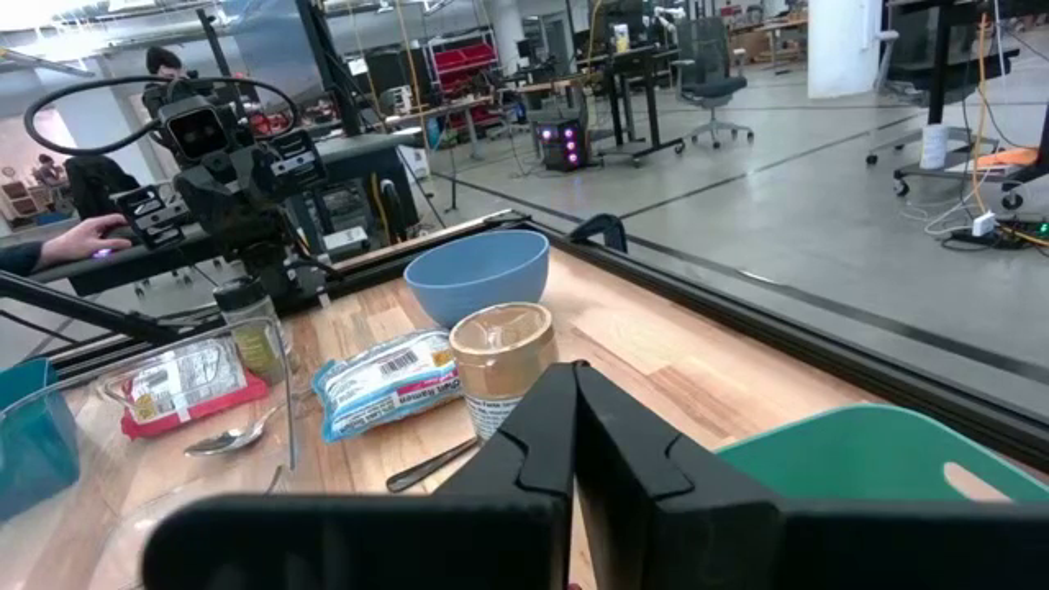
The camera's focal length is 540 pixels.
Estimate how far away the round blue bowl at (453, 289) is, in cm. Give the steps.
Actual size ~ 13.1 cm
Edges: (415, 295), (547, 256)
Apparent size = sqrt((547 - 415)**2 + (295 - 256)**2) = 138 px
Depth = focal length * actual size / apparent size = 540 * 13.1 / 138 = 51.3 cm
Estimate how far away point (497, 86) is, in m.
5.125
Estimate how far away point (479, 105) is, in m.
5.327
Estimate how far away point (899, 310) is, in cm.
206.4
